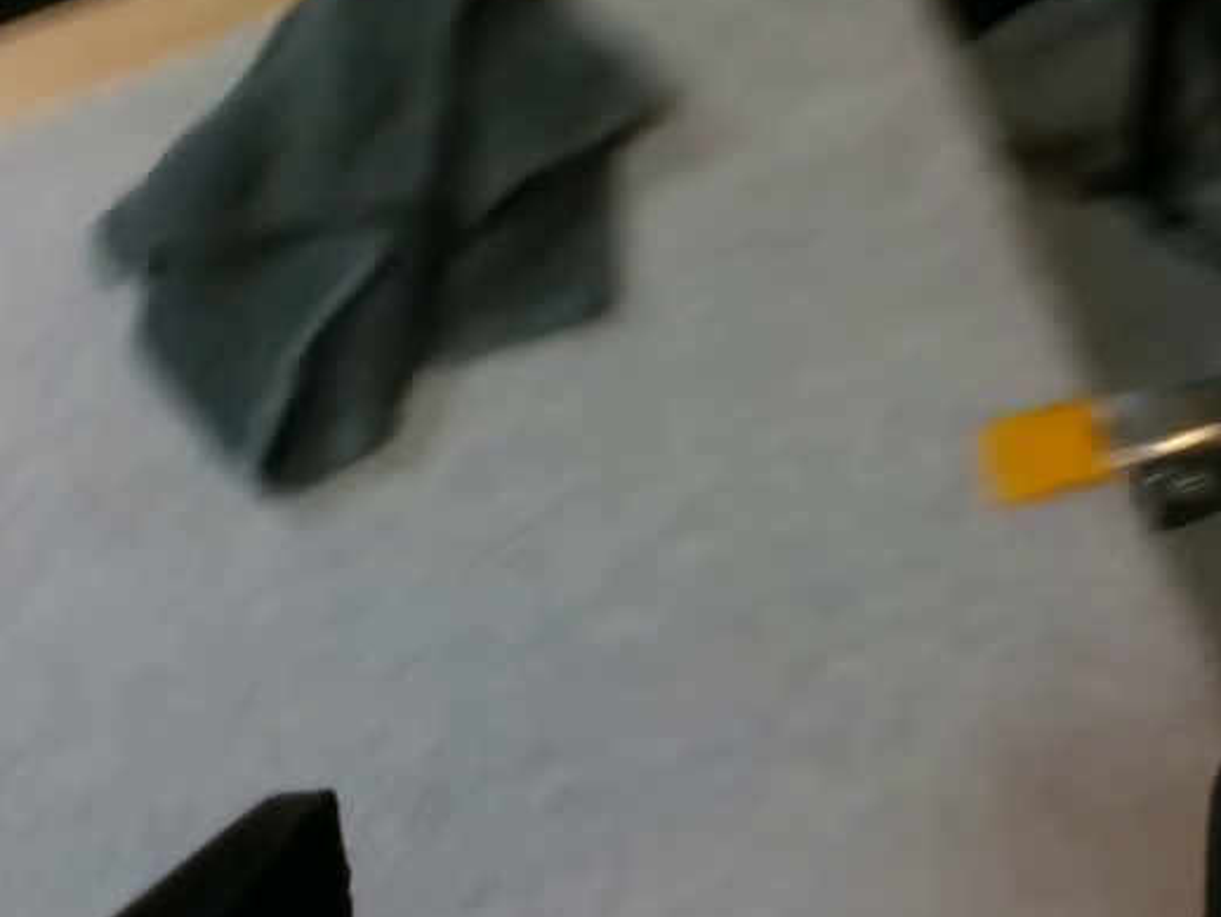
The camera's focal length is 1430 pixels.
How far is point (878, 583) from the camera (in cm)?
43.5
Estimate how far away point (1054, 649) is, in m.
0.417
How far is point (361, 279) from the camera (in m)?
0.490
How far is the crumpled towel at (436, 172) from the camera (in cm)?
51.9
